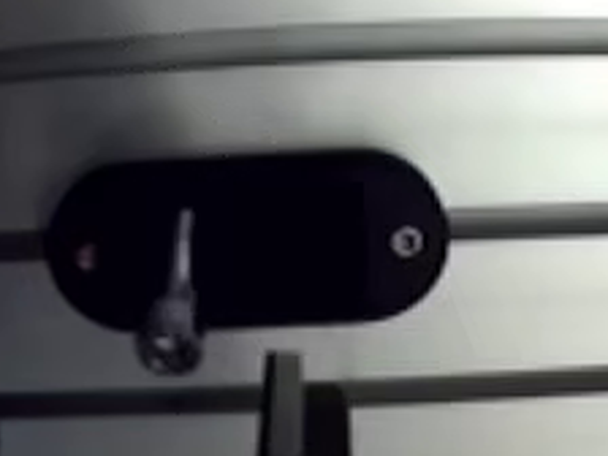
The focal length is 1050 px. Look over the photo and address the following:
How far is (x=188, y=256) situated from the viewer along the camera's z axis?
10.00 inches

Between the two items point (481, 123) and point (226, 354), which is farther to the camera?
point (226, 354)

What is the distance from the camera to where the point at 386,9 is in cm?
25.4

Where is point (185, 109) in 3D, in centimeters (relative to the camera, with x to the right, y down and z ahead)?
(-3.0, -3.0, 26.4)

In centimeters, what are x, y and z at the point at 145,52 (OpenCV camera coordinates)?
(-4.1, -4.5, 26.4)

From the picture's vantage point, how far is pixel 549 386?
29.7 centimetres

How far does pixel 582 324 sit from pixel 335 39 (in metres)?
0.105

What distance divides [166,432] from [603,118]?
152 millimetres

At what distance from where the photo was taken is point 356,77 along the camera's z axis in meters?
0.261

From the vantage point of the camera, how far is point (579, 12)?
253mm

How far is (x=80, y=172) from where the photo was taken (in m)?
0.270

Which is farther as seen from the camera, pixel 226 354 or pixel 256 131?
pixel 226 354

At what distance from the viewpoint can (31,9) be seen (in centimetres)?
25.3

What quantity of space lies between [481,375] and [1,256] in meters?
0.141

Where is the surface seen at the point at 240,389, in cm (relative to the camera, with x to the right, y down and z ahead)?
(-1.8, 4.6, 29.7)

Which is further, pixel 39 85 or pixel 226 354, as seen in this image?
pixel 226 354

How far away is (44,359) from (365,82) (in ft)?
0.391

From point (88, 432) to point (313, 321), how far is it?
0.264ft

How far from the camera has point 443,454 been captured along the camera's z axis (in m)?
0.301

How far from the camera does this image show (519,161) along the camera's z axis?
26.8cm

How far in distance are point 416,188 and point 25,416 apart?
13.4cm
